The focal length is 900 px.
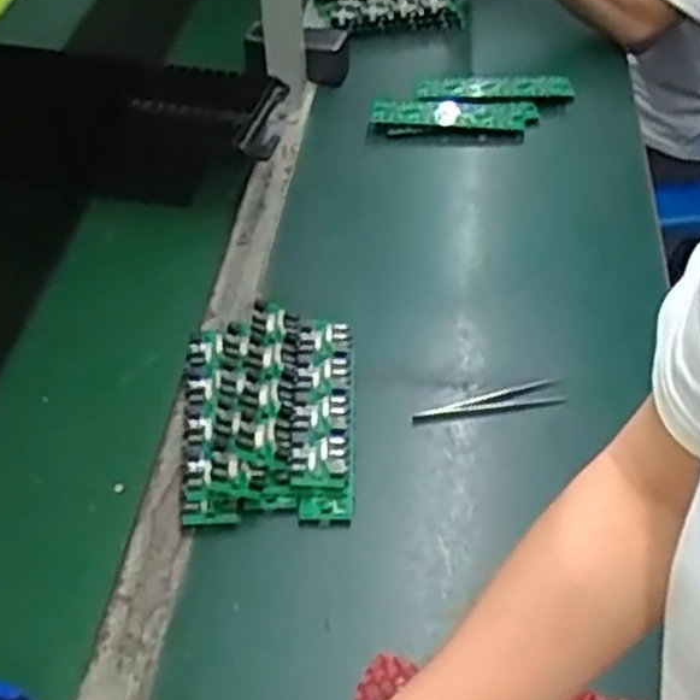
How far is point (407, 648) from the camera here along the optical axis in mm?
646

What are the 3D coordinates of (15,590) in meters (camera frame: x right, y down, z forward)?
(-0.256, 0.184, 0.684)

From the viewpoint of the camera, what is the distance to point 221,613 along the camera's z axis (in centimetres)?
65.9

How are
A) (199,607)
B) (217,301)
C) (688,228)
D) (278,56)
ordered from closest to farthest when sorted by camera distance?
(199,607), (217,301), (278,56), (688,228)

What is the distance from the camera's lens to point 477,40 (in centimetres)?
121.7

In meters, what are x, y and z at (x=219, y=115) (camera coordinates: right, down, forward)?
(-0.144, -0.260, 0.988)

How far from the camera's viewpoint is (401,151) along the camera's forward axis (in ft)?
3.449

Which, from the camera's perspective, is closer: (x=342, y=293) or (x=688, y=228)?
(x=342, y=293)

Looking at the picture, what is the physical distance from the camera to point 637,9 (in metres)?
1.127

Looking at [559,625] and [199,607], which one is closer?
[559,625]

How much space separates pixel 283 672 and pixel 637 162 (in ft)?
2.288

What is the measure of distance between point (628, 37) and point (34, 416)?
0.846 m

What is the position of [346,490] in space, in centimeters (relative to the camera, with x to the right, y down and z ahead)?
(-0.3, 11.1, 71.3)

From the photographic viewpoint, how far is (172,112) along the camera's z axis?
97.7 cm

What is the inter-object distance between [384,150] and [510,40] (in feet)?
0.956

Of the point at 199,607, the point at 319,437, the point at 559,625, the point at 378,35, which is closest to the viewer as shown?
the point at 559,625

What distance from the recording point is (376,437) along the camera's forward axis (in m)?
0.751

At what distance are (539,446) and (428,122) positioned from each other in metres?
0.461

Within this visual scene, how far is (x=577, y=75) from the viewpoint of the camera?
110.5 cm

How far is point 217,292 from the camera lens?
0.879m

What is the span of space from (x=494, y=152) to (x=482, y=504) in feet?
1.595

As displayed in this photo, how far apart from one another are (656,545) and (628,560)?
0.015 meters
